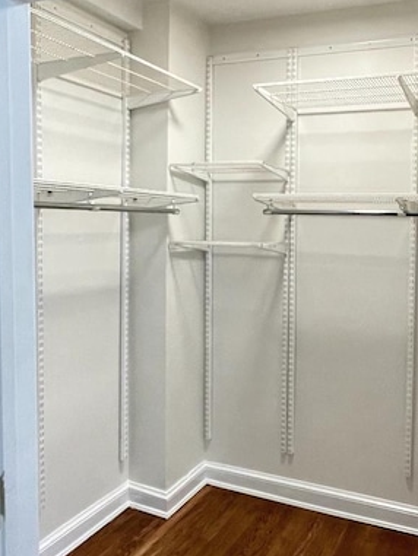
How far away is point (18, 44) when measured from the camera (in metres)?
1.21

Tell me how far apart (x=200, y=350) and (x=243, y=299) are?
1.30 ft

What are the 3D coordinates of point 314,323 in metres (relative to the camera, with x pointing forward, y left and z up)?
(2.41, -0.58, -0.23)

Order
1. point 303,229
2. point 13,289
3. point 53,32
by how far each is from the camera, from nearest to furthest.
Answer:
point 13,289 → point 53,32 → point 303,229

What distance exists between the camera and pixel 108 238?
244 centimetres

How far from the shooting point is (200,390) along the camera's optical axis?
2.81 metres

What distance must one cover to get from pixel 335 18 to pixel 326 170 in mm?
751

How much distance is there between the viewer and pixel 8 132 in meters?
1.20

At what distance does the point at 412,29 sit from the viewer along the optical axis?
2009 millimetres

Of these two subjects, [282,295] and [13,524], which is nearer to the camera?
[13,524]

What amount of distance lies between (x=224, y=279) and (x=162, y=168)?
2.26 ft

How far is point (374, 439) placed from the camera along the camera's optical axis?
90.7 inches

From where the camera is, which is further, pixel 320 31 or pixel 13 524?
pixel 320 31

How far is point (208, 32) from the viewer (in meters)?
2.55

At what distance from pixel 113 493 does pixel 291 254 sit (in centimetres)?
153

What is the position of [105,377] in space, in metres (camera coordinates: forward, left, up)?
(2.51, 0.46, -0.48)

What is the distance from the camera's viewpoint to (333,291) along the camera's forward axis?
234 centimetres

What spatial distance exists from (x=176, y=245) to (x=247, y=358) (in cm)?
74

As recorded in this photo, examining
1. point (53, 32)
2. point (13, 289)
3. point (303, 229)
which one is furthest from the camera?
point (303, 229)

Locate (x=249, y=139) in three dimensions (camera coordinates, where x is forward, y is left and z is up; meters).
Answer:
(2.51, -0.24, 0.75)

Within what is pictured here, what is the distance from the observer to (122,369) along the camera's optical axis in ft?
8.46

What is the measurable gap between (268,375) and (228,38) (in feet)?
6.03

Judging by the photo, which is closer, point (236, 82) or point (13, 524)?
point (13, 524)
